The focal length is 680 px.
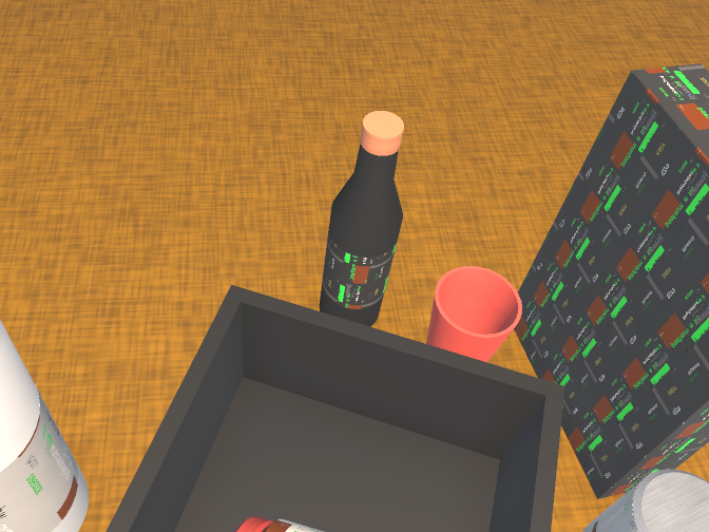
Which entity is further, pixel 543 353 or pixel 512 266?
pixel 512 266

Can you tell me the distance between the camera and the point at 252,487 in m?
0.545

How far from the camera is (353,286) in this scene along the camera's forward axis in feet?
1.949

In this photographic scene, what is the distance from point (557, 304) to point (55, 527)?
43.3 centimetres

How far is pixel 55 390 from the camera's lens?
0.579 meters

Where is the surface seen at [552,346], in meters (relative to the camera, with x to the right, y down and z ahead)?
(0.175, 0.071, 0.611)

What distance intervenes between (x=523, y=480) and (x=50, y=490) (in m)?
0.325

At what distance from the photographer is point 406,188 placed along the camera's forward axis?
2.570ft

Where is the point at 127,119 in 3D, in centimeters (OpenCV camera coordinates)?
(-27.4, -17.7, 80.5)

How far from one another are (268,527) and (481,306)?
281 mm

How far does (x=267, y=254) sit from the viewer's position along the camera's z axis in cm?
70.0

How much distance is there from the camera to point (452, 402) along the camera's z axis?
0.538 m

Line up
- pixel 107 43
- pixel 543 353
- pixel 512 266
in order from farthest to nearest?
pixel 107 43, pixel 512 266, pixel 543 353

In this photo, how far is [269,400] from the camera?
59.4 centimetres

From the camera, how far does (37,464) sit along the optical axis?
0.412 m

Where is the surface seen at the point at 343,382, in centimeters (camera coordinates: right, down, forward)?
(-0.9, 9.7, 56.2)

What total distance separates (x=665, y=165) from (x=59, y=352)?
0.513 m

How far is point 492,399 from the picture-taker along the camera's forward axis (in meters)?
0.518

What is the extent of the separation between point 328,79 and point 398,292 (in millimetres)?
352

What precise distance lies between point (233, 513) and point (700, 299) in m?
0.368

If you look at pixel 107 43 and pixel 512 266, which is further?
pixel 107 43

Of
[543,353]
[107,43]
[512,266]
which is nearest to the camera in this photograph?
[543,353]
